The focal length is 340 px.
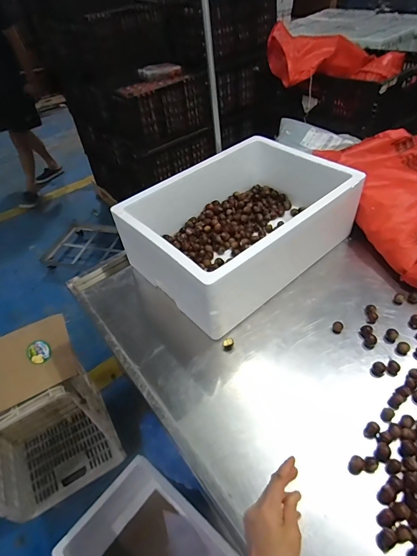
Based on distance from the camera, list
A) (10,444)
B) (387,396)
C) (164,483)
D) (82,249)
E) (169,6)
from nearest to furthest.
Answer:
1. (387,396)
2. (164,483)
3. (10,444)
4. (169,6)
5. (82,249)

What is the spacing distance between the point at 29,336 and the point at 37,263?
49.73 inches

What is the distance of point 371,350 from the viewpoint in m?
0.695

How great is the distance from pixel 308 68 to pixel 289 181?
18.72 inches

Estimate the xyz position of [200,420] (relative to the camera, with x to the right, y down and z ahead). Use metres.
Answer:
(-0.015, 0.264, 0.631)

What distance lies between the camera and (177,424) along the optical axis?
61.8 centimetres

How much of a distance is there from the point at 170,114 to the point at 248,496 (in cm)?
168.9

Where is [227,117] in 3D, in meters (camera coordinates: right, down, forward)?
(0.111, -0.919, 1.954)

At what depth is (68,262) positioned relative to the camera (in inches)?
87.21

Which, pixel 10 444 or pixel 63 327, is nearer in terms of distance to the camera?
pixel 63 327

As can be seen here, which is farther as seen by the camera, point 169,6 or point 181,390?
point 169,6

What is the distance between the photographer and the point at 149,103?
5.315ft

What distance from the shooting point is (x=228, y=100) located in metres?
1.883

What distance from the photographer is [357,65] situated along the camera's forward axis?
118.2 cm

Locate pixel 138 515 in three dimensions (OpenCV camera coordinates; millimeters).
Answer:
(-250, 841, 1207)

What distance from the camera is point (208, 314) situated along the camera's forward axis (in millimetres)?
685

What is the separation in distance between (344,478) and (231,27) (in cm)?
190.2

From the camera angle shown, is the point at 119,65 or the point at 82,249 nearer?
the point at 119,65

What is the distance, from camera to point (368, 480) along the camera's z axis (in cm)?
54.8

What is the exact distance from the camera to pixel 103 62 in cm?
168.5

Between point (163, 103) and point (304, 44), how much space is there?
76.3 centimetres

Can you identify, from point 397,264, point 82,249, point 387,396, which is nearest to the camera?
point 387,396

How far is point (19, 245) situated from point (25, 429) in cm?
152.6
